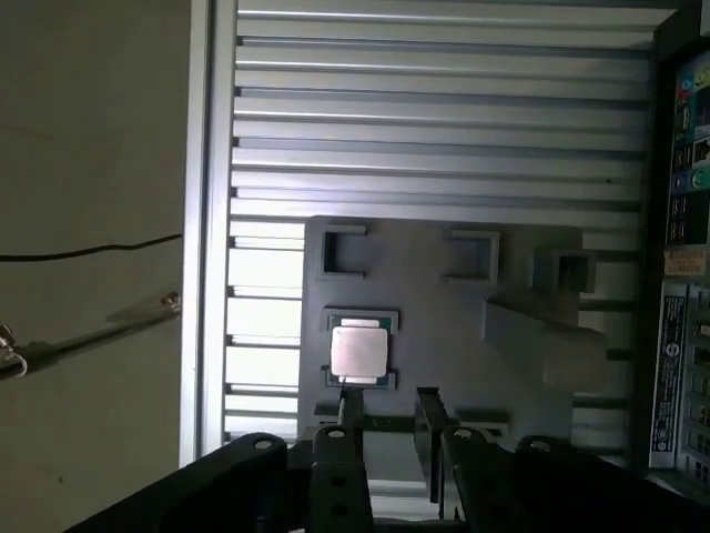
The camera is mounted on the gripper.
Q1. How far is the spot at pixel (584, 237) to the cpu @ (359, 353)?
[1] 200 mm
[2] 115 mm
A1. 1

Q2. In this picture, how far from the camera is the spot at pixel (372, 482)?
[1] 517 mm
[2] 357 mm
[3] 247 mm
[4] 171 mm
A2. 2

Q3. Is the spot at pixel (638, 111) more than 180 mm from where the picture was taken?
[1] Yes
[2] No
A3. 1

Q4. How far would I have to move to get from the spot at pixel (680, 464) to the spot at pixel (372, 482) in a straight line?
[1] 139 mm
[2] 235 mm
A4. 2

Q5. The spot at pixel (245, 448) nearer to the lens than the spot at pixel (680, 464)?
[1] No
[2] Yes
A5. 2

